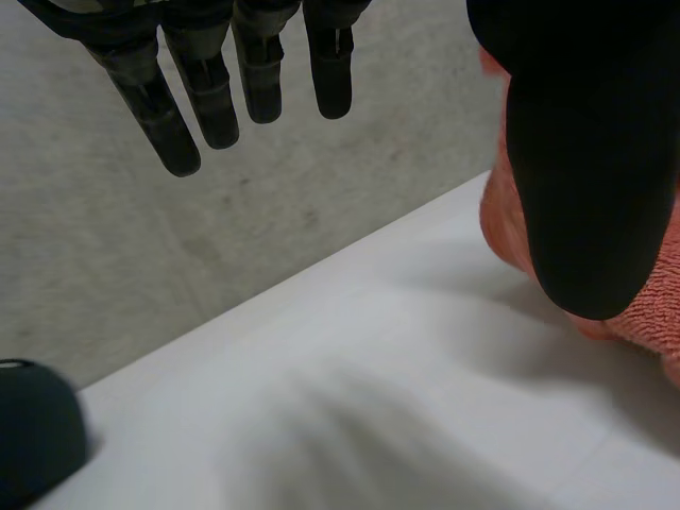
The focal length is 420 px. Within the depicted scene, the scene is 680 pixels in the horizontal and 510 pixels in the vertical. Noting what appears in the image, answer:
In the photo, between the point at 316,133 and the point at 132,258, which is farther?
the point at 316,133

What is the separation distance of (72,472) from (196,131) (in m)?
0.455

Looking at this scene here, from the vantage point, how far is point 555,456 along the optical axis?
173mm

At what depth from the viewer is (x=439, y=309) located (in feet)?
1.076

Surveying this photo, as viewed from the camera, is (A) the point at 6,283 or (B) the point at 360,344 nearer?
(B) the point at 360,344

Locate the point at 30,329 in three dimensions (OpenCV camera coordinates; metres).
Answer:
(-0.394, 0.090, 0.523)

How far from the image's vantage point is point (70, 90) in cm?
53.5

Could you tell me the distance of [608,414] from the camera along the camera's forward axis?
0.615ft

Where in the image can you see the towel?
(653, 335)

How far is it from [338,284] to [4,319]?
0.415 m

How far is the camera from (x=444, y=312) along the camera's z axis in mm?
319

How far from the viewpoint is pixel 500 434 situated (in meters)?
0.194

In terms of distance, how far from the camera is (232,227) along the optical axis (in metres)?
0.636

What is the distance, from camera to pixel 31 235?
521 millimetres

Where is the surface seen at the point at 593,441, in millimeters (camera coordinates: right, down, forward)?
(107, 77, 175)

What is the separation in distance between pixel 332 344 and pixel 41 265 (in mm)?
421

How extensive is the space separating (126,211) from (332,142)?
0.338m

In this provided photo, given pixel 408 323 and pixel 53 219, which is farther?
pixel 53 219
